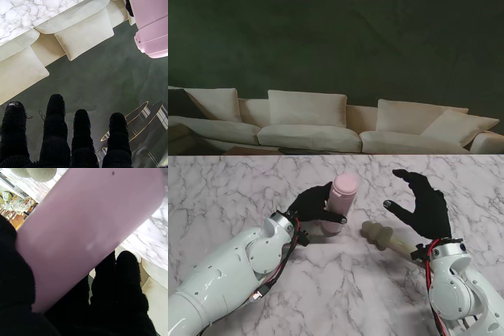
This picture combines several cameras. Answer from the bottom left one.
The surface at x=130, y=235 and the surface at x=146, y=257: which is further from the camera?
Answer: the surface at x=146, y=257
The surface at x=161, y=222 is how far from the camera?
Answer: 16.7 centimetres
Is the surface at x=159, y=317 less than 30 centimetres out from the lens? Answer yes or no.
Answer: no
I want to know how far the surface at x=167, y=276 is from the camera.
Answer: 46.5 centimetres
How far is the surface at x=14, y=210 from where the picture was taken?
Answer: 197.1 centimetres
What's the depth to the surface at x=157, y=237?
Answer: 21.0 centimetres
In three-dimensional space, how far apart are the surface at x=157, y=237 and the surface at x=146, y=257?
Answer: 16.8 centimetres
